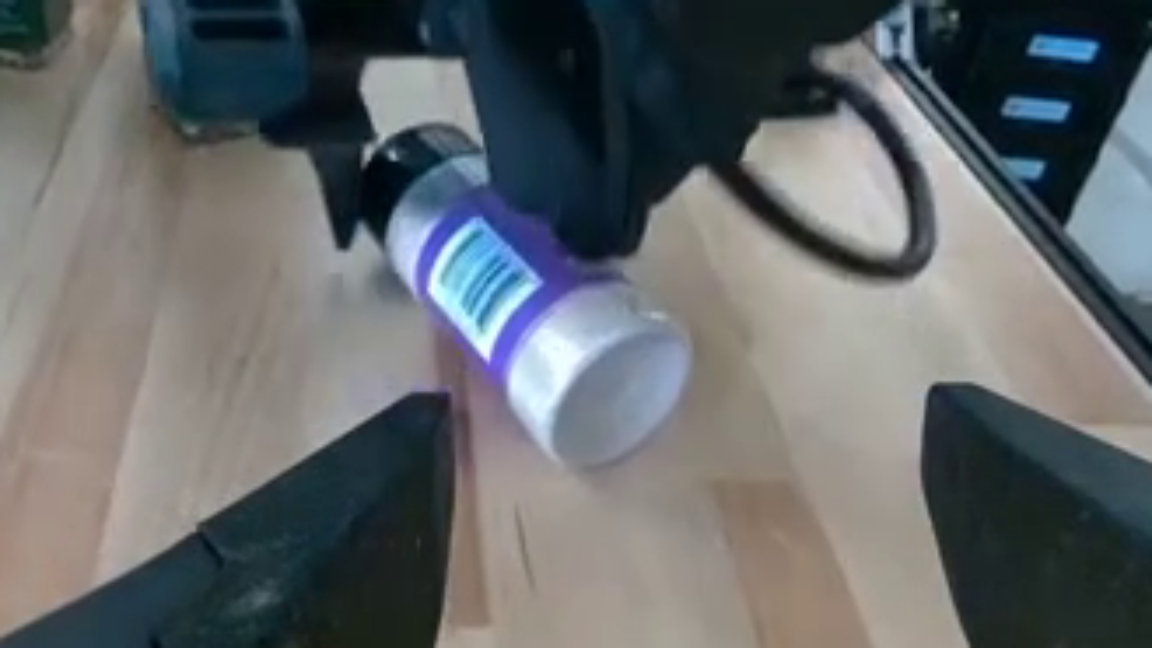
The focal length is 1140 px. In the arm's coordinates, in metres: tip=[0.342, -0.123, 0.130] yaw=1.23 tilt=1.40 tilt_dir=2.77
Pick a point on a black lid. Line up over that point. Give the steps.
Black lid: at (414, 148)
Spot straight below the gripper: below the picture
Error right in the picture ≈ -0.043 m
Error up in the picture ≈ 0.211 m
Picture right, in the arm's axes = (cos(yaw), sin(yaw)) = (cos(1.23), sin(1.23)) = (0.334, 0.942)
Picture up, in the arm's axes = (-sin(yaw), cos(yaw)) = (-0.942, 0.334)
Move = error right × picture right + error up × picture up = -0.043 × (0.334, 0.942) + 0.211 × (-0.942, 0.334) = (-0.213, 0.030) m
New position = tip + move = (0.342, -0.123) + (-0.213, 0.030) = (0.129, -0.093) m
Length of the move = √((-0.213)² + 0.030²) = 0.215 m
Already lined up (within 0.02 m)? 0.215 ≥ 0.02, so no
